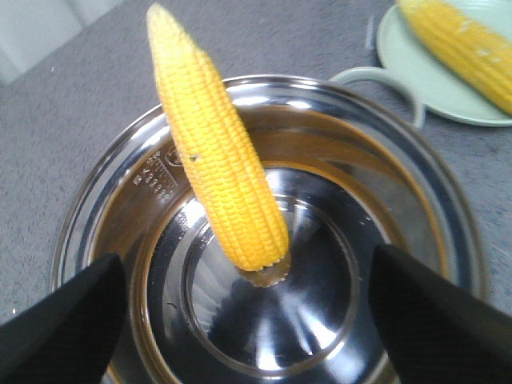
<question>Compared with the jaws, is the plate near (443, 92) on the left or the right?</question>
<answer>Right, judging by the image.</answer>
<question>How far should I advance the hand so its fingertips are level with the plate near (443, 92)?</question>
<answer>Approximately 0.295 m.</answer>
